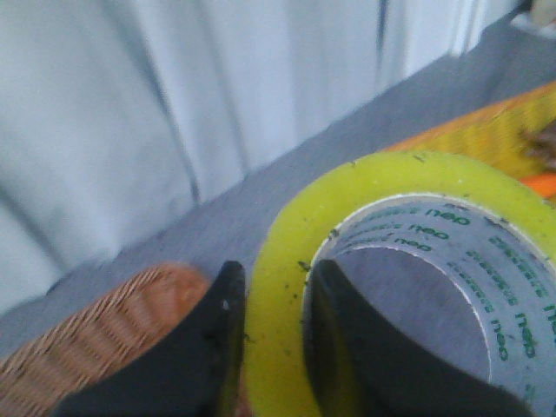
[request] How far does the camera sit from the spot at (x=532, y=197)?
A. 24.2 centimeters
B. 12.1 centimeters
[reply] B
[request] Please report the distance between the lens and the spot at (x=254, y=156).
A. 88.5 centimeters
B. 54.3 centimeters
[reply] B
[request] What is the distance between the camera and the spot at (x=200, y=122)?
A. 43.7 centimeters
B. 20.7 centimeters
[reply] A
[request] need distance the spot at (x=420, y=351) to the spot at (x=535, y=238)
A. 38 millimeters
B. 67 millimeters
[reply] B
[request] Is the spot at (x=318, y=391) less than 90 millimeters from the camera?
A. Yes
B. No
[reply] A
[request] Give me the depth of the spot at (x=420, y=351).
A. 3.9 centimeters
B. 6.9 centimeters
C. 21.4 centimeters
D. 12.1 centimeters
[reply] B
